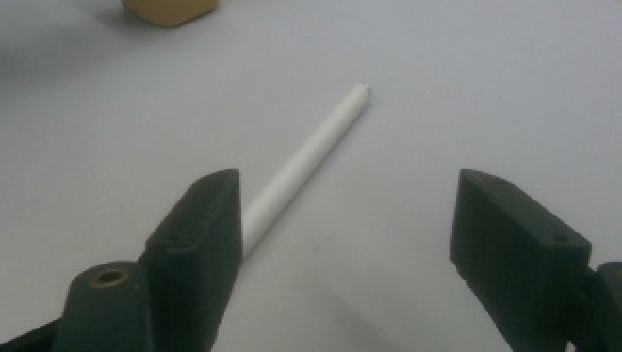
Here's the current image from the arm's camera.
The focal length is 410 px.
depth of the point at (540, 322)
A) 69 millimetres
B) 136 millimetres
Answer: A
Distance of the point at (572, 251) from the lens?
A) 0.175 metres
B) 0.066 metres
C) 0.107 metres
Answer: B
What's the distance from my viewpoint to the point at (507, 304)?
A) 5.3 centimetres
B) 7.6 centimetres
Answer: B
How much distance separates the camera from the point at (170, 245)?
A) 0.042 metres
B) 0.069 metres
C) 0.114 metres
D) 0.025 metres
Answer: B
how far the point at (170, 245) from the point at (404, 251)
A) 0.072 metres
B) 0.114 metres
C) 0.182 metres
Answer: B
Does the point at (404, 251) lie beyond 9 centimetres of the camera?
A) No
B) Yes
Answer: B
